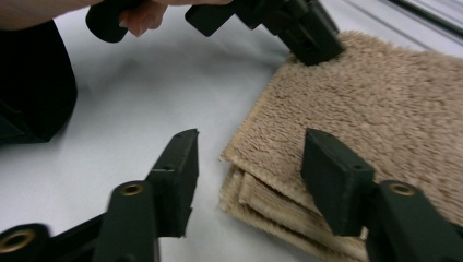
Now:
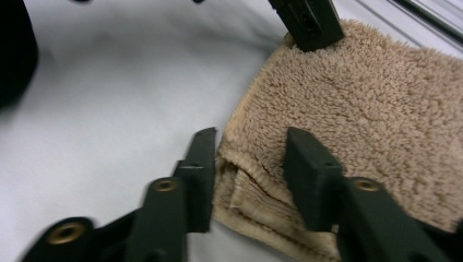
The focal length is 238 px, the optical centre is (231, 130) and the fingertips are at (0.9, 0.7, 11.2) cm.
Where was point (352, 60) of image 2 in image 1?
[353, 69]
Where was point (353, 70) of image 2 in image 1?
[354, 78]
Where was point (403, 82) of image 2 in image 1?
[405, 86]
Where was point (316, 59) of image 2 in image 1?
[319, 70]
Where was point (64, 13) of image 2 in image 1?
[98, 48]
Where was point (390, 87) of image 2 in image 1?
[391, 92]
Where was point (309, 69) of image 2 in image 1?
[313, 80]
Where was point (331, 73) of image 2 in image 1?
[333, 82]
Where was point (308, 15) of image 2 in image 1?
[305, 38]
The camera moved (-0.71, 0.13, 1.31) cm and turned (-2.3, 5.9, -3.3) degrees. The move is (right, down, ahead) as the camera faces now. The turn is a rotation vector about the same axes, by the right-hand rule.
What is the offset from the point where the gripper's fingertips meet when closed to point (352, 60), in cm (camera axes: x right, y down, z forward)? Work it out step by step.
Match in image 1: (353, 69)
Lens distortion: small
Without the rotation = (353, 69) rotated by (2.3, -5.9, 3.3) degrees = (328, 68)
Parallax in x = 328 - 352 = -24 px
Pixels from centre = 328 - 231 = 97 px
Depth = (focal length * move right - pixels from centre * move ahead) / parallax = (238 * (-0.71) - 97 * 1.31) / (-24) = (-168.98 - 127.07) / (-24) = -296.05 / (-24) = 12.3 cm
Right of the camera = (x - centre x) * depth / focal length = (352 - 231) * 12.3 / 238 = 6.3 cm
Down from the camera = (y - centre y) * depth / focal length = (60 - 130) * 12.3 / 238 = -3.6 cm
From the fingertips = (right, down, depth) - fingertips = (6.3, -3.6, 12.3) - (0.9, 0.7, 11.2) = (5.4, -4.3, 1.1) cm
Between the fingers? no
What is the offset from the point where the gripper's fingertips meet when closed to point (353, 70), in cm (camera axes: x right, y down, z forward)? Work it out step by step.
Match in image 1: (354, 78)
Lens distortion: small
Without the rotation = (354, 78) rotated by (2.3, -5.9, 3.3) degrees = (328, 77)
Parallax in x = 328 - 353 = -25 px
Pixels from centre = 328 - 231 = 97 px
Depth = (focal length * move right - pixels from centre * move ahead) / parallax = (238 * (-0.71) - 97 * 1.31) / (-25) = (-168.98 - 127.07) / (-25) = -296.05 / (-25) = 11.8 cm
Right of the camera = (x - centre x) * depth / focal length = (353 - 231) * 11.8 / 238 = 6.0 cm
Down from the camera = (y - centre y) * depth / focal length = (70 - 130) * 11.8 / 238 = -3.0 cm
From the fingertips = (right, down, depth) - fingertips = (6.0, -3.0, 11.8) - (0.9, 0.7, 11.2) = (5.1, -3.7, 0.6) cm
Between the fingers? no
